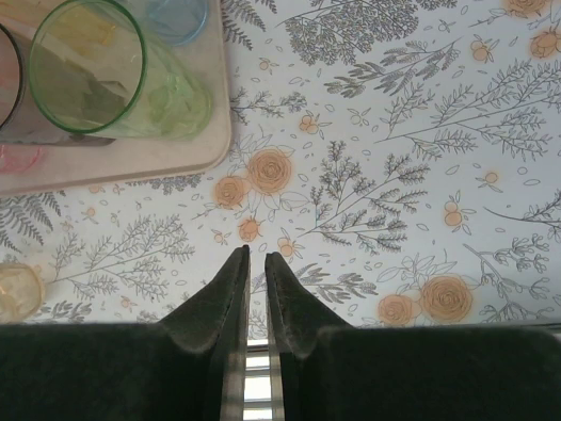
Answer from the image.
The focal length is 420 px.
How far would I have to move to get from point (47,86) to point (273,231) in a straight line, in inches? Close to 8.1 in.
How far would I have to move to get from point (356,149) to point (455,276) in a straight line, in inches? Close to 5.1 in.
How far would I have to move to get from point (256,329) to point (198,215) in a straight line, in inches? Close to 4.6 in.
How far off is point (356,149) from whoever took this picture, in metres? 0.356 m from the camera.
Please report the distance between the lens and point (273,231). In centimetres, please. About 37.2 cm from the camera.
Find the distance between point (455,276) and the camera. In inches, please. The depth is 13.5 in.
